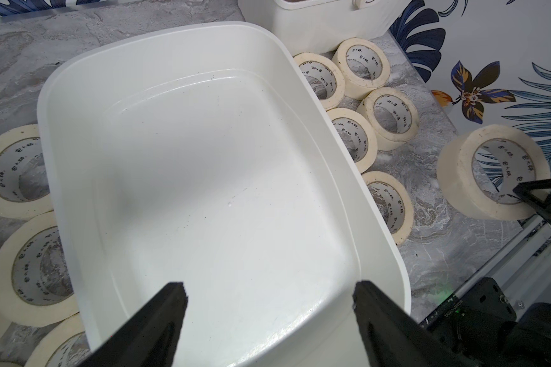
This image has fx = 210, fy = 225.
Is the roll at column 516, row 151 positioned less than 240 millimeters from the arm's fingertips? No
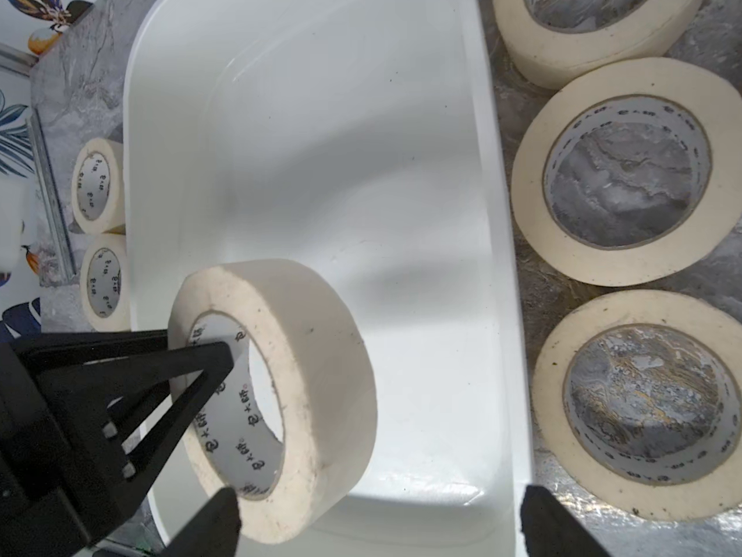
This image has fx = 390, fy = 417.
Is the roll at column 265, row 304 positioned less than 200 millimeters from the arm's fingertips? Yes
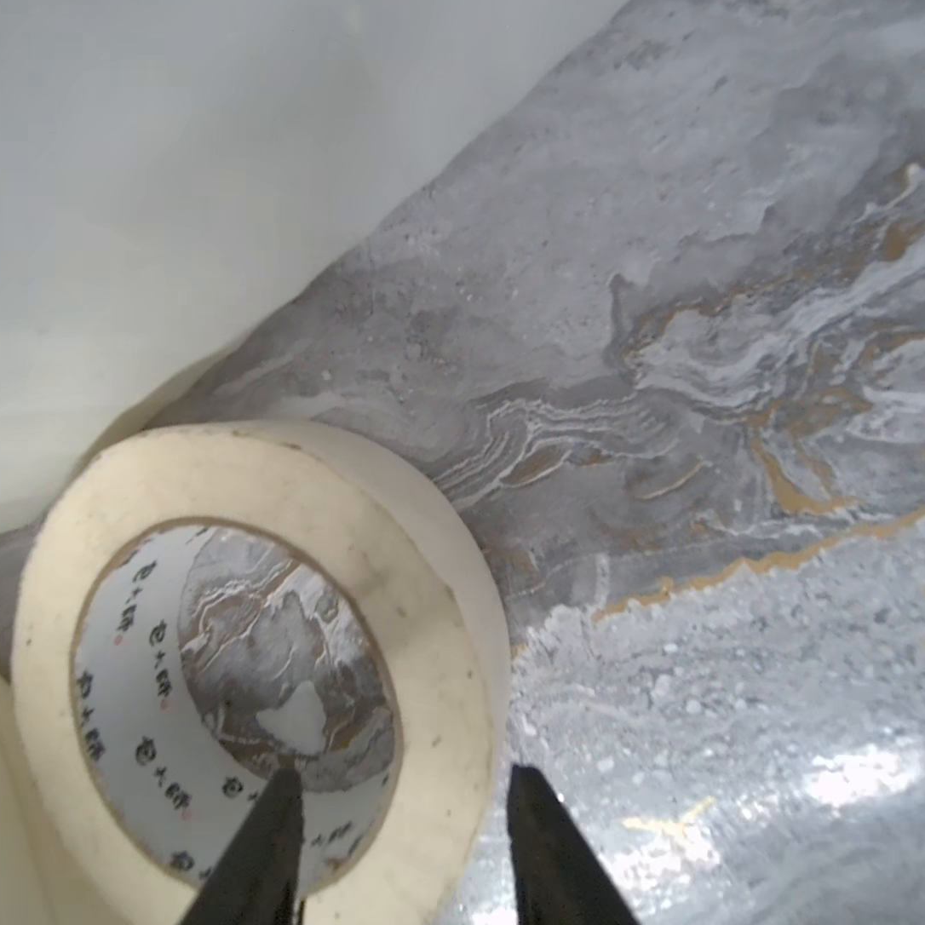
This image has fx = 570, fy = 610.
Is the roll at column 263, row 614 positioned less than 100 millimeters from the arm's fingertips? Yes
